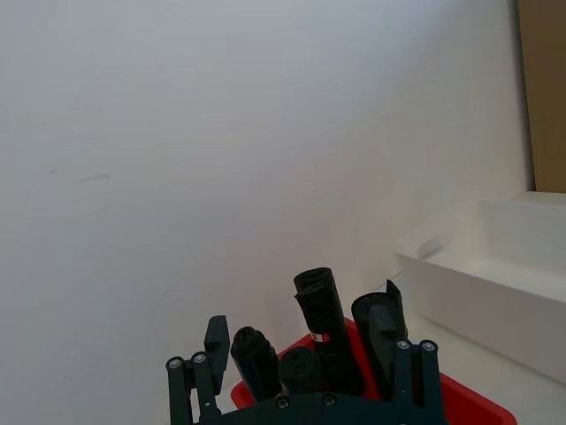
Of point (126, 354) and point (31, 50), which has the smaller depth? -> point (31, 50)
Which is further off, point (374, 117) or point (265, 12)? -> point (374, 117)
What's the distance from my viewpoint to point (485, 404)? -> approximately 29.7 centimetres
distance from camera to point (27, 327)? -> approximately 40.0 centimetres
How far would I have to move to get from point (374, 117) to point (27, 327) in a straight line? -> approximately 58.0 centimetres
At what distance from the camera does point (422, 13) appear? -> approximately 63.3 centimetres
